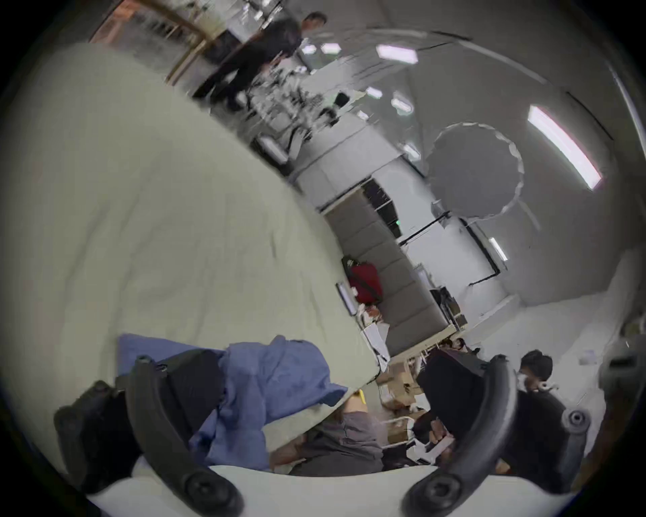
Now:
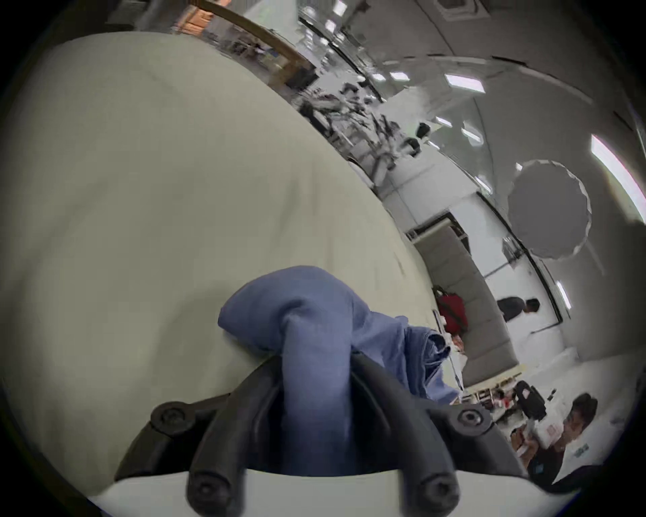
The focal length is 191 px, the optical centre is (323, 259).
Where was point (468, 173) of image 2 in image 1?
[392, 140]
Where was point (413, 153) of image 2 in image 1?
[331, 123]
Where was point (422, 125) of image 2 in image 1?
[341, 95]
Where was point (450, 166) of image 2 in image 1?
[371, 134]
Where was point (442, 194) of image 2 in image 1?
[363, 161]
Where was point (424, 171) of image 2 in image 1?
[344, 140]
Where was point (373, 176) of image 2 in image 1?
[289, 150]
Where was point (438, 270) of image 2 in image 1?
[349, 240]
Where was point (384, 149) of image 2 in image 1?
[298, 121]
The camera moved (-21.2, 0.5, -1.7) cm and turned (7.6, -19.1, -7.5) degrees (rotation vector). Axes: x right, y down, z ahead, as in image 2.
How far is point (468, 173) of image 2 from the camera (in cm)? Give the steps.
Match in image 1: (392, 140)
Lens distortion: too large to triangulate
Depth by eye ≈ 674.2 cm
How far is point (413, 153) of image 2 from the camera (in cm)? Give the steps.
Match in image 1: (331, 123)
Lens distortion: too large to triangulate
Depth by eye ≈ 218.4 cm
